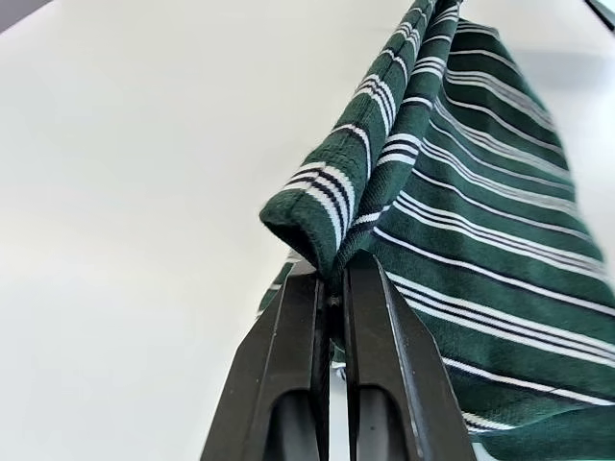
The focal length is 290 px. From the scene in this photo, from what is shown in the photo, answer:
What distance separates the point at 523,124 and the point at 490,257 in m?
0.126

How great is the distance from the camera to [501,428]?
4.19 inches

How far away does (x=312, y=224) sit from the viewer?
6.5 centimetres

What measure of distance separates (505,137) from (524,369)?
0.154 m

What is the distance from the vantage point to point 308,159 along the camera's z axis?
76mm

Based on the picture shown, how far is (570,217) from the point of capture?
172mm

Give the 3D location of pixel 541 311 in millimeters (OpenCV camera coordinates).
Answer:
(104, 30, 134)

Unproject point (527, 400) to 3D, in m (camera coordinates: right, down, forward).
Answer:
(0.080, 0.059, 0.110)

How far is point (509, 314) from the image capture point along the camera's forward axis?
0.426 ft

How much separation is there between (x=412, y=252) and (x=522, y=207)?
90mm

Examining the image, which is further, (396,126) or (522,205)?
(522,205)

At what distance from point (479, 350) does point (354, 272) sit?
82 millimetres

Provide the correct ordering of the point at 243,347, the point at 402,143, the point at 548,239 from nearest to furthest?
the point at 243,347 < the point at 402,143 < the point at 548,239

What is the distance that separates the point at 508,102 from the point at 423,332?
22.1 cm

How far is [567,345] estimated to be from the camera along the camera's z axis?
0.126m

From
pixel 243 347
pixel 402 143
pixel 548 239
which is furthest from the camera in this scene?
pixel 548 239

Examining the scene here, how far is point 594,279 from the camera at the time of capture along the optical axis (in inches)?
5.86

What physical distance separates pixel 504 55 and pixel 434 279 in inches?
7.99

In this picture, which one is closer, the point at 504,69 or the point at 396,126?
the point at 396,126

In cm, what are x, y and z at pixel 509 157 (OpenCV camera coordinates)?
(12.7, -5.8, 19.1)

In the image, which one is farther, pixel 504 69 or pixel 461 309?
pixel 504 69

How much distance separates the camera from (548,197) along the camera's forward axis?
0.587 ft

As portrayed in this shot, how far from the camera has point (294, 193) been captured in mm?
66
